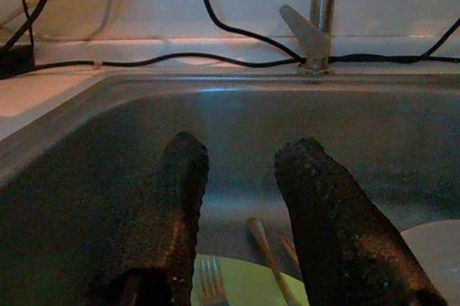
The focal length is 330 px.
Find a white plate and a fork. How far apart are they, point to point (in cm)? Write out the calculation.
White plate: pixel (447, 246), depth ≈ 29.7 cm
Fork: pixel (213, 300), depth ≈ 29.7 cm
Difference in the image plane ≈ 22.2 cm
Depth difference = 29.7 − 29.7 = 0.0 cm
Total distance = √(difference in the image plane² + depth difference²) = √(22.2² + 0.0²) = 22.2 cm
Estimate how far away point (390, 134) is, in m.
0.374
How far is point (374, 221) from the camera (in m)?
0.064
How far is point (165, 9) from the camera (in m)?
0.442
